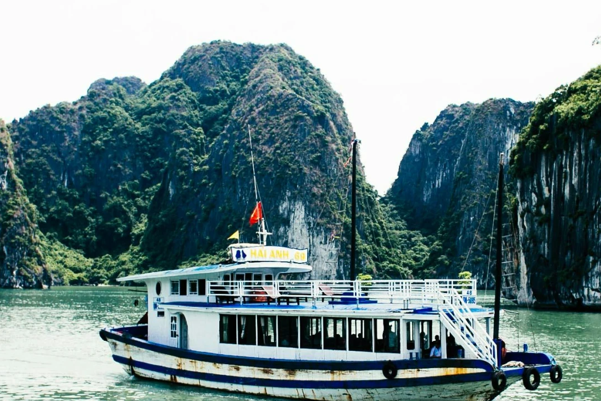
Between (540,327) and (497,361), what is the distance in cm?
4113

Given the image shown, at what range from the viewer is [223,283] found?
3343 centimetres

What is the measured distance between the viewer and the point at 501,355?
28031 millimetres

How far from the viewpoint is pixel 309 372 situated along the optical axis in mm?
29128

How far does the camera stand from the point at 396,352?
2810cm

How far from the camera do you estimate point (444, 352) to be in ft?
90.2

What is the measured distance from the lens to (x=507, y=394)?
30.8m

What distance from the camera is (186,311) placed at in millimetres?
33811

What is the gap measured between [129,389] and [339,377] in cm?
1007

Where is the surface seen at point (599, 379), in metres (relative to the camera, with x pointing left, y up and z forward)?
(-12.34, -7.40, 35.46)

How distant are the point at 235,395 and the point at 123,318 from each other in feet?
147

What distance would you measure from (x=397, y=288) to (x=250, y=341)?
19.2ft

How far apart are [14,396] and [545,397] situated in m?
19.4

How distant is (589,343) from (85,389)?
103ft

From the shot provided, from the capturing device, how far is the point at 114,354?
38.2 meters

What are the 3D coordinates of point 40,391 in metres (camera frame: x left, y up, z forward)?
(9.95, -7.38, 34.45)

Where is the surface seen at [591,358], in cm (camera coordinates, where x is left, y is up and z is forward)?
(-1479, -803, 4373)

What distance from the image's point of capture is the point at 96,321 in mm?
73299
